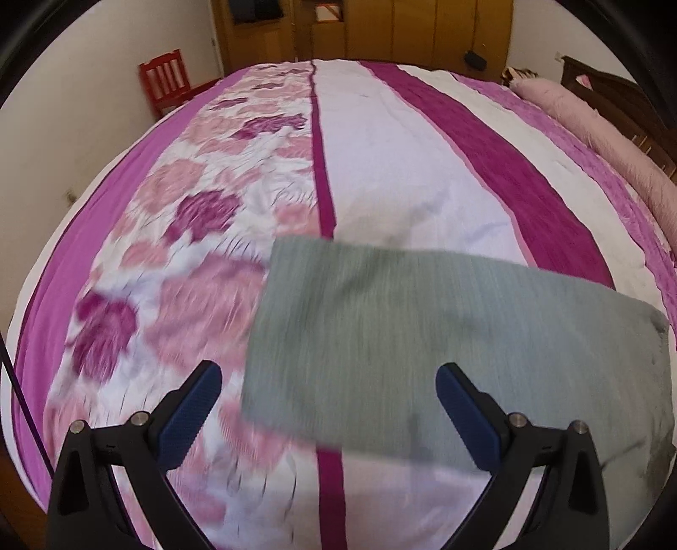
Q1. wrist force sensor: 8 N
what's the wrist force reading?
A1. The wrist force sensor reads 8 N.

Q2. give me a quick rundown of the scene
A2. The camera looks across a bed covered with a white, pink and magenta sheet, part striped and part floral. A grey-green piece of cloth lies on it in front of two gripper fingers with blue pads. Behind the bed there are a red chair by the left wall and brown wooden cabinets, with a pink pillow or bolster along the right side.

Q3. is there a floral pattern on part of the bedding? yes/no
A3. Yes, there is.

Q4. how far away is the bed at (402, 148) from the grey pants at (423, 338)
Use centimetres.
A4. 26.0 cm.

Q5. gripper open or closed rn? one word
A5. Open

